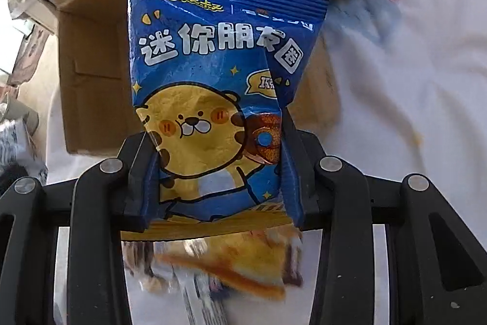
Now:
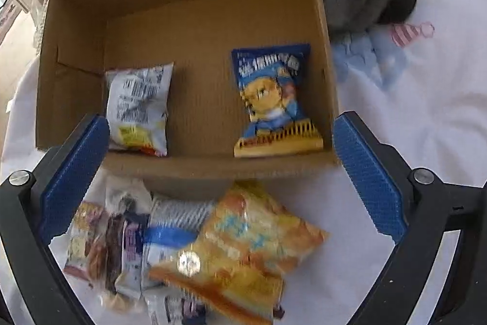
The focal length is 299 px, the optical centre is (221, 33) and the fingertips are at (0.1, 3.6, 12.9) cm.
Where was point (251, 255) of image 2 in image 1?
[252, 228]
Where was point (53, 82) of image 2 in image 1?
[74, 92]
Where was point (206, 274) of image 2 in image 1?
[214, 253]
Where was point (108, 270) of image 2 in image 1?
[145, 255]
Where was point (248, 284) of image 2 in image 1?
[255, 257]
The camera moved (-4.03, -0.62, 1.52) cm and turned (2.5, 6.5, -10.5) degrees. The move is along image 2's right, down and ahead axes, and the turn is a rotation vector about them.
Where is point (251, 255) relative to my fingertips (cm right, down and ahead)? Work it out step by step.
Match in image 1: (252, 228)
Lens distortion: too large to triangulate
Depth by eye ≈ 15.1 cm
Right of the camera ≈ 1.9 cm
Down from the camera ≈ 14.1 cm
From the fingertips = (right, down, depth) − fingertips = (1.9, 14.1, 15.1) − (0.1, 3.6, 12.9) = (1.8, 10.5, 2.2) cm
Would closing now pinch that exact spot? no
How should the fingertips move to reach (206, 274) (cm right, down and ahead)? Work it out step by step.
Match in image 1: (214, 253)
Lens distortion: too large to triangulate
Depth by eye ≈ 13.8 cm
Right of the camera ≈ -0.9 cm
Down from the camera ≈ 14.7 cm
From the fingertips = (right, down, depth) − fingertips = (-0.9, 14.7, 13.8) − (0.1, 3.6, 12.9) = (-1.0, 11.1, 0.9) cm
Would closing now pinch that exact spot? no
